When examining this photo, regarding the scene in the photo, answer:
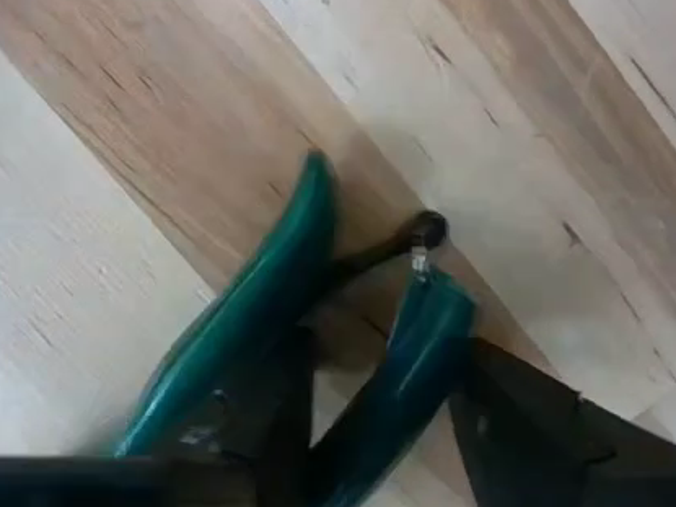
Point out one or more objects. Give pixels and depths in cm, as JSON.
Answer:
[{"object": "pruner", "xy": [300, 356], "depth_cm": 9.0}]

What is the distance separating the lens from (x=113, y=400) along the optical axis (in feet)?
0.364

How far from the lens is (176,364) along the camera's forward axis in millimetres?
100

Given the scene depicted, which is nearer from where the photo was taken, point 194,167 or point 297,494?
point 297,494

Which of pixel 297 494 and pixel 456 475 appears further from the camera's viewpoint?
pixel 456 475

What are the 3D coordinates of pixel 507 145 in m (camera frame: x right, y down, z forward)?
(0.032, -0.020, 0.101)

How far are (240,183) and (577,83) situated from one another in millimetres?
66

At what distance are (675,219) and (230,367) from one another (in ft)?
0.296

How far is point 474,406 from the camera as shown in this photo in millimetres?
87

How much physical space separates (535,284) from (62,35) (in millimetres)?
103

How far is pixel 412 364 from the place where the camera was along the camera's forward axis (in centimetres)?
9.5

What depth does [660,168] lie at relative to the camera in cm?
10.0

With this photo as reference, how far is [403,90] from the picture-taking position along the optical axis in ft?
0.329

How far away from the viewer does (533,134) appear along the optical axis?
0.100 m

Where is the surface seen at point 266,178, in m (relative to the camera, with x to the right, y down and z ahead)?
(-0.014, -0.015, 0.103)

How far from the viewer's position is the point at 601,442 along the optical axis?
0.061 m

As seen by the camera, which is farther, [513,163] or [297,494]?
[513,163]

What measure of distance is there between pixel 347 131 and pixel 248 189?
2.2 cm
